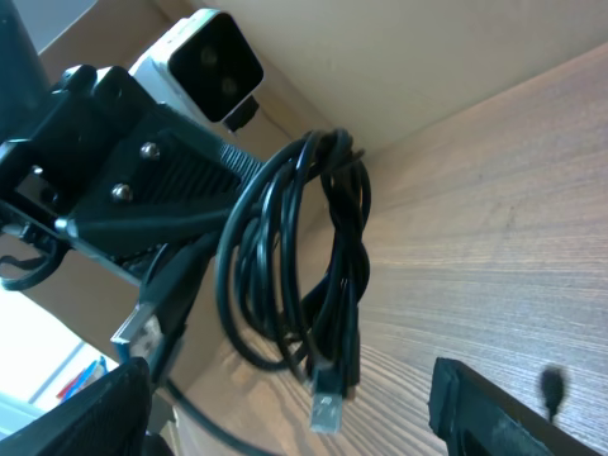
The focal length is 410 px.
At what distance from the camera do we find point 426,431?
1.100 ft

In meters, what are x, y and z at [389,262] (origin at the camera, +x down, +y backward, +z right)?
(0.050, -0.591, 0.122)

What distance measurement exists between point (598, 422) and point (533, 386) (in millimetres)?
48

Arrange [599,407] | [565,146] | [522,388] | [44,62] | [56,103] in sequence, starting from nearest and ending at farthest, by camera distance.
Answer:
1. [56,103]
2. [599,407]
3. [522,388]
4. [565,146]
5. [44,62]

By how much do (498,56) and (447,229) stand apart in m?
0.341

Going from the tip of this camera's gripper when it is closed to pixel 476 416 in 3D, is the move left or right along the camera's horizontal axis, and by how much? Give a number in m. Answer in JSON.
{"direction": "right", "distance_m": 0.034}

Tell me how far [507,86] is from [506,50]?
2.84 inches

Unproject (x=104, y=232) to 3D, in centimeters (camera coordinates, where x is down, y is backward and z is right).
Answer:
(0.2, -14.7, -7.2)

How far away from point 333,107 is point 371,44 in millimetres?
253

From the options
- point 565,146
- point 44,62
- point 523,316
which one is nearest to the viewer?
point 523,316

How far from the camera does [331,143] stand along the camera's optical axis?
0.144m

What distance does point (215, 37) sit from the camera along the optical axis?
0.640ft

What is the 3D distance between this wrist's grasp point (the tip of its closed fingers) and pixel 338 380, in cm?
6.2

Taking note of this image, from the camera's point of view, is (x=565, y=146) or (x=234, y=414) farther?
(x=234, y=414)

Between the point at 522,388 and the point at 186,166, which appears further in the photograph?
the point at 522,388

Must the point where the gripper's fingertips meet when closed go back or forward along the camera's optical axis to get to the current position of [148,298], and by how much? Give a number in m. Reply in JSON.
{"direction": "forward", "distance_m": 0.056}

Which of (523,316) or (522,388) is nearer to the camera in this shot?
(522,388)

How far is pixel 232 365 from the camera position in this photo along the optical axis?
803 millimetres

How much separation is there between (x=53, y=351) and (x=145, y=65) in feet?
7.475

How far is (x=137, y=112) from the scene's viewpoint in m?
0.169

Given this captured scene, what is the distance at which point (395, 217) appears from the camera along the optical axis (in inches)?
27.10

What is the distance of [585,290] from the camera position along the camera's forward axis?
311mm

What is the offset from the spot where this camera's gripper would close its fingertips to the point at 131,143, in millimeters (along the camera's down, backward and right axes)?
(-69, -69, -68)

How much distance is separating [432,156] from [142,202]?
2.210ft

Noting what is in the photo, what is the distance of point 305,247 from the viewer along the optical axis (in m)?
0.977

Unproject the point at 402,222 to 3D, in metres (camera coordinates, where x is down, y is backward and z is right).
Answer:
(-0.009, -0.654, 0.155)

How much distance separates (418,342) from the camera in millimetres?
421
